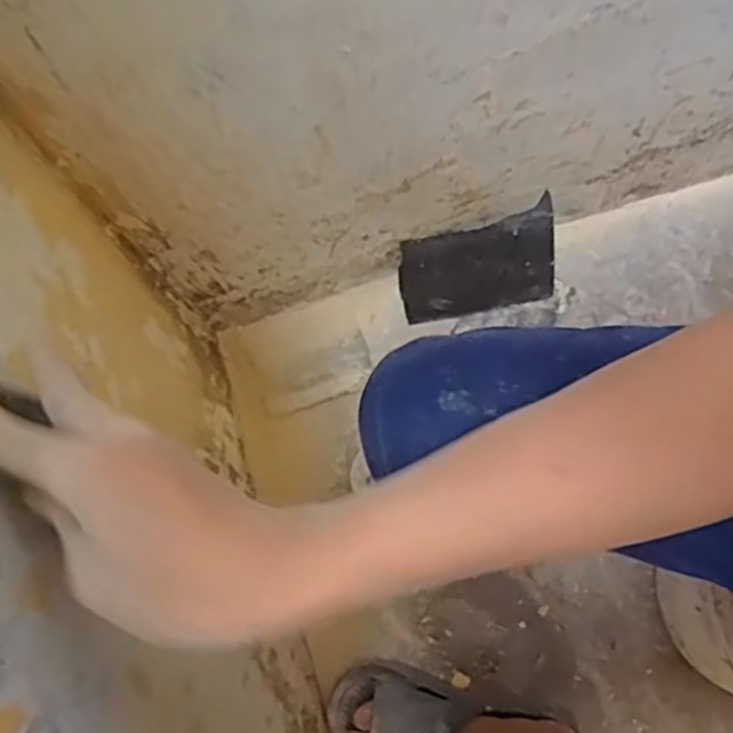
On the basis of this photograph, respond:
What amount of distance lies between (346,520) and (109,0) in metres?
0.344

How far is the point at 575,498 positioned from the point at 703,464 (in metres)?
0.055

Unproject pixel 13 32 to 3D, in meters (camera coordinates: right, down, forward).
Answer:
(-0.196, -0.188, 0.456)

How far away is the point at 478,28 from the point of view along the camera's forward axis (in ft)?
1.802

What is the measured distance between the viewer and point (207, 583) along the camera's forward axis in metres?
0.279

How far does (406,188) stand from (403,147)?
78mm

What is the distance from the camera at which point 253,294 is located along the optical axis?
2.809ft

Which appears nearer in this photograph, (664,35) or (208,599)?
(208,599)

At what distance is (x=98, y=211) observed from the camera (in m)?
0.630

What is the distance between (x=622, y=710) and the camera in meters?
0.778

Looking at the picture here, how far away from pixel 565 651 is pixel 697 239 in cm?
55.3

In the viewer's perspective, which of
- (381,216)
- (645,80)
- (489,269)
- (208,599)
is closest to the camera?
(208,599)

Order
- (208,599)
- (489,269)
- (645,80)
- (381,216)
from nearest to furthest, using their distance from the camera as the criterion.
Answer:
(208,599) → (645,80) → (381,216) → (489,269)

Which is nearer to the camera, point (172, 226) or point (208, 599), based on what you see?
point (208, 599)

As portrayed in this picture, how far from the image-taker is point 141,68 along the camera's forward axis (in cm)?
50.8

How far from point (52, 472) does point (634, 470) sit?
0.234 metres

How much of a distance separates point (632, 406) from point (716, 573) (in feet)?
0.535

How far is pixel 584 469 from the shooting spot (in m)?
0.287

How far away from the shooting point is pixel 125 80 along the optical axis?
1.685ft

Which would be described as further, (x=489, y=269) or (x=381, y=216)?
(x=489, y=269)

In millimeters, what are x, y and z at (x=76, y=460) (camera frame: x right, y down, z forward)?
(-113, 39, 306)

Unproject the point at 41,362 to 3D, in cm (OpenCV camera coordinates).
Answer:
(-14.4, 0.0, 35.1)

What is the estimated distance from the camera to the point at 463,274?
0.872m
